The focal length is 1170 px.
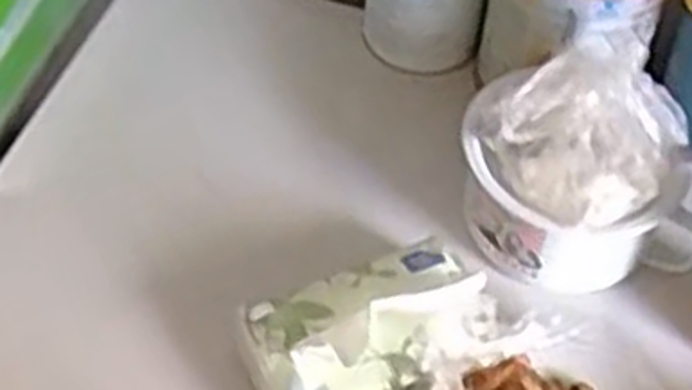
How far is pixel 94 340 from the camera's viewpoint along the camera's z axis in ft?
2.66

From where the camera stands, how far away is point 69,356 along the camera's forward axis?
80.3cm

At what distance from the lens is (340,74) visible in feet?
3.34

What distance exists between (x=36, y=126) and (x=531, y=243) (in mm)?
386

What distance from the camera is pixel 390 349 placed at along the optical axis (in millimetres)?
755

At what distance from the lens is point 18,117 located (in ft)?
2.94

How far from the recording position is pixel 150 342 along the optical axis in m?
0.81

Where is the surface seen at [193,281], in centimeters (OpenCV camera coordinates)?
(-10.8, 6.1, 82.9)

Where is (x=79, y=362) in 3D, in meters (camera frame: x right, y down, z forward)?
(-0.183, 0.115, 0.802)

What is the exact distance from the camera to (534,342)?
765 millimetres

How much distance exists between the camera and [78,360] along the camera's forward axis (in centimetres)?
80.2

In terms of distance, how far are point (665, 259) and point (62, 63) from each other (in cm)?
48.5

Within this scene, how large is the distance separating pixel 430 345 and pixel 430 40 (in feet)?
0.93

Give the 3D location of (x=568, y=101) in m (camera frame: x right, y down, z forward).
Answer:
(0.148, -0.063, 0.795)

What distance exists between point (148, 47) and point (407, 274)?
1.064ft

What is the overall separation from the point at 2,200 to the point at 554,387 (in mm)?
413

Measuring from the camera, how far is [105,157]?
88.6 cm
